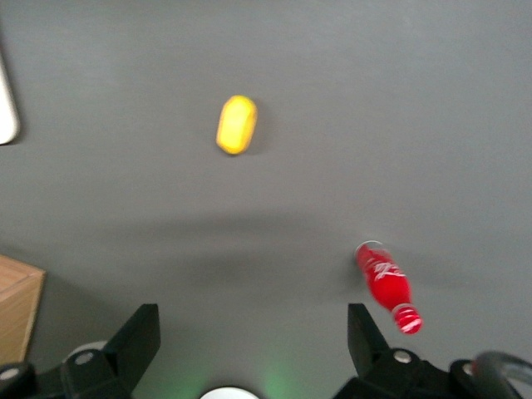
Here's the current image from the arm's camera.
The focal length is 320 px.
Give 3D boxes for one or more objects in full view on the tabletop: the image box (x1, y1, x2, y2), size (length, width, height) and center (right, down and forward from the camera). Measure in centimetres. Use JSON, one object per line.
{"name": "red coca-cola bottle", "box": [355, 241, 423, 334], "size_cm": [4.8, 2.4, 19.9], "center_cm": [15.9, 10.5, 43.0]}
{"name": "yellow capsule-shaped object", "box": [216, 96, 257, 155], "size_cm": [8.0, 4.8, 4.3], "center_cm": [-4.1, -10.8, 46.5]}

